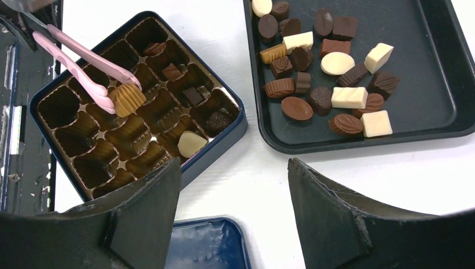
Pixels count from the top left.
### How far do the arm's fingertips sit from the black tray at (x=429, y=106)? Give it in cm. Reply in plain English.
Looks like 27 centimeters.

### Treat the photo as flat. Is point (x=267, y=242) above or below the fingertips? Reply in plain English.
In the photo, point (x=267, y=242) is below the fingertips.

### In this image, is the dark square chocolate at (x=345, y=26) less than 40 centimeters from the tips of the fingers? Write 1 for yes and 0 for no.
1

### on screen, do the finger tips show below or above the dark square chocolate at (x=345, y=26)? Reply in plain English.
In the picture, the finger tips are below the dark square chocolate at (x=345, y=26).

